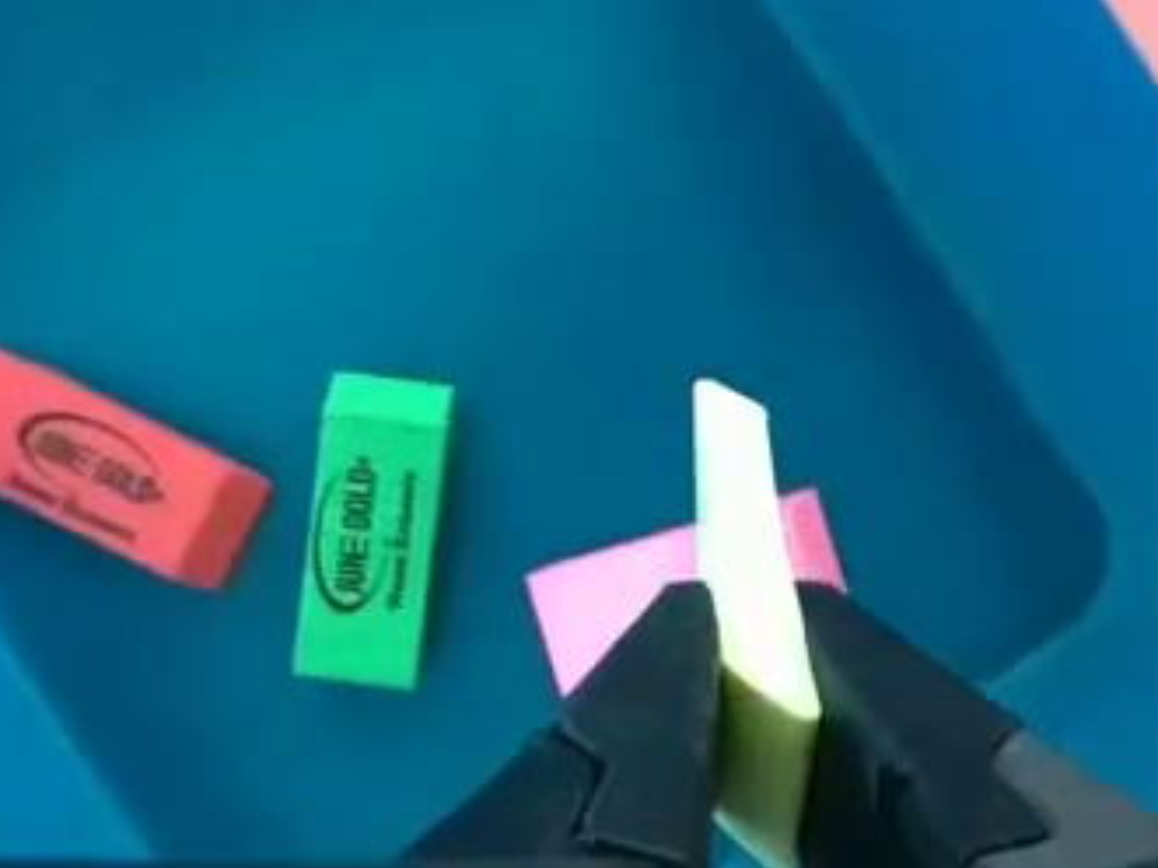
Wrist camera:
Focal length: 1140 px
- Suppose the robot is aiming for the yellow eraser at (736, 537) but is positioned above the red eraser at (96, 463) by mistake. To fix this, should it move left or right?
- Right
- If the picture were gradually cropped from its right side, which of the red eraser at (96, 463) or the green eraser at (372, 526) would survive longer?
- The red eraser
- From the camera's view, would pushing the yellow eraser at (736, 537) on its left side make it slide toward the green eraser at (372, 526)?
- No
